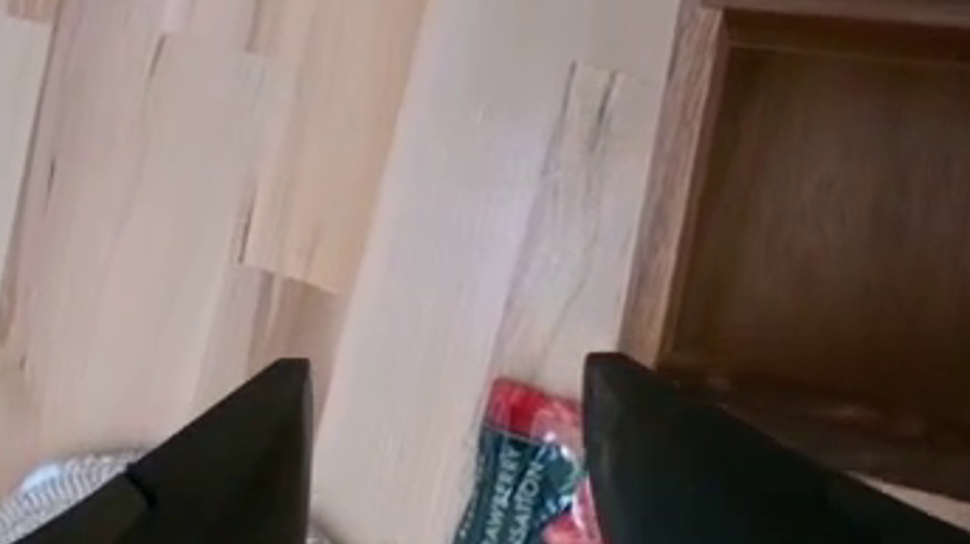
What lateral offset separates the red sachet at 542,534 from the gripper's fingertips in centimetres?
3.4cm to the right to line up with the red sachet at 542,534.

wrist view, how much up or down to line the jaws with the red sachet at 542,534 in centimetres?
Go 9.6cm down.

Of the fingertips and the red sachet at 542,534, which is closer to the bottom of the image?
The red sachet at 542,534 is closer to the bottom edge than the fingertips.

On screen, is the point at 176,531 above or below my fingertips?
In the image, the point at 176,531 is below the fingertips.

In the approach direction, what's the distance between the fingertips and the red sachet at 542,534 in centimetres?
Looks like 10.0cm.

